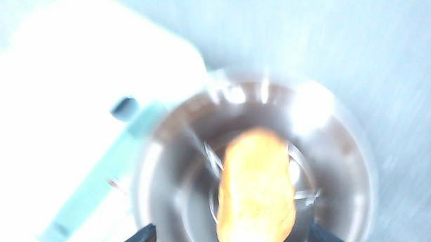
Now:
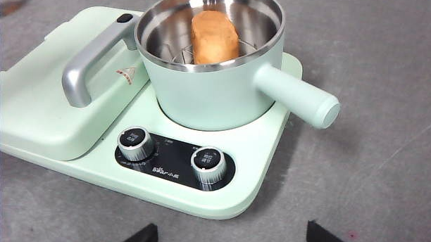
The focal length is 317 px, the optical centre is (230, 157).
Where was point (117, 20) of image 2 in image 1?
[110, 108]
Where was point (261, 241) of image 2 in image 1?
out of view
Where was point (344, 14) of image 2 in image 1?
out of view
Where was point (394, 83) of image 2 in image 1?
out of view
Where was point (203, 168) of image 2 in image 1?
out of view
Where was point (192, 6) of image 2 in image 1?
[232, 101]
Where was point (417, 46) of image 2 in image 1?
out of view
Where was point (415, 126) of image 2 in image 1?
out of view
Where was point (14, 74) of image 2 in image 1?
out of view
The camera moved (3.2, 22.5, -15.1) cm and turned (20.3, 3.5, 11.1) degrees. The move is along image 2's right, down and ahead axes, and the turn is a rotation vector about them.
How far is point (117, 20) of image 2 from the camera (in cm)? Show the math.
Match in image 1: (110, 108)
Lens distortion: small
Without the rotation = (110, 108) rotated by (-20.3, -3.5, -11.1) degrees = (88, 249)
Parallax in y = 249 - 20 = 229 px
Pixels from centre = 249 - 157 = 92 px
Depth = (focal length * move down - pixels from centre * move ahead) / parallax = (317 * 22.5 - 92 * (-15.1)) / 229 = (7132.5 - (-1389.2)) / 229 = 8521.7 / 229 = 37.2 cm
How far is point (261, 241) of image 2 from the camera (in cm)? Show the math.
Match in image 1: out of view, so can't triangulate
Estimated depth ~ 32.8 cm
